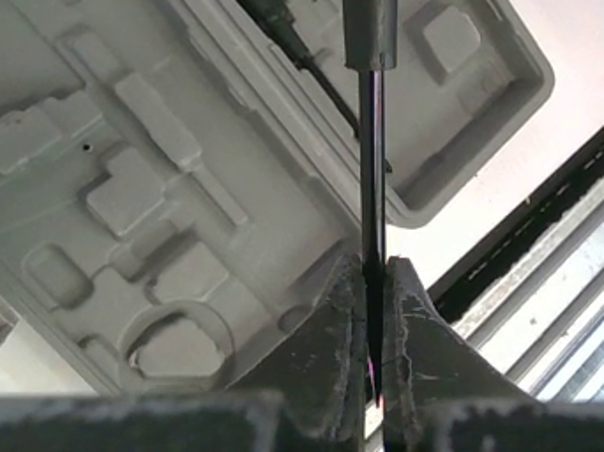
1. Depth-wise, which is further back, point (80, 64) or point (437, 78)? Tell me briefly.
Point (437, 78), by depth.
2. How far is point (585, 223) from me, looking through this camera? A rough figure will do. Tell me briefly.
Looks like 37 cm.
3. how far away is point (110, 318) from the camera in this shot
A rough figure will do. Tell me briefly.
Somewhere near 27 cm.
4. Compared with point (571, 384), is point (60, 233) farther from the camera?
no
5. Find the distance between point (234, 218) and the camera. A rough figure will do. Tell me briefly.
29 cm.
